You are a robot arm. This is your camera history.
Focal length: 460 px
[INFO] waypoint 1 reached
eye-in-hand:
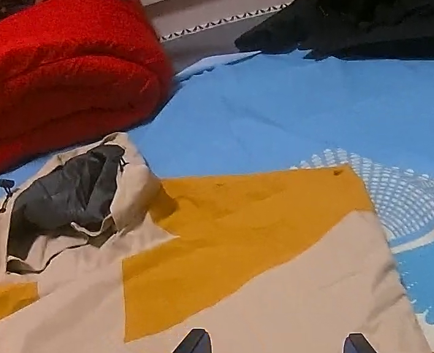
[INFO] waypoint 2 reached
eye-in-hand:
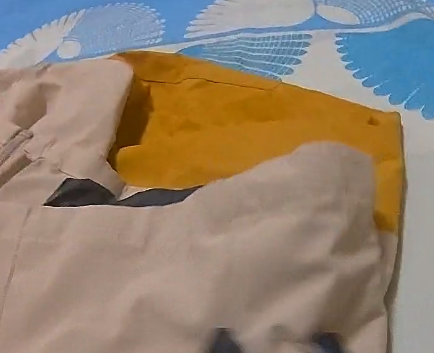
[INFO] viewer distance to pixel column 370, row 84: 34.1 cm
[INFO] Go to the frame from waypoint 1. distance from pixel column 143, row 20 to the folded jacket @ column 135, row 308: 63.4 cm
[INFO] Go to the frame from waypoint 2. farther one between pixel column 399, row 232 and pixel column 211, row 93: Pixel column 211, row 93
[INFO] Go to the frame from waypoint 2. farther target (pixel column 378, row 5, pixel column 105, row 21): Pixel column 105, row 21
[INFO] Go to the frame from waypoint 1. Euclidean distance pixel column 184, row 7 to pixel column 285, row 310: 103.0 cm
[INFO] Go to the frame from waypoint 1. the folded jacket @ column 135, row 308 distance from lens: 36.4 cm
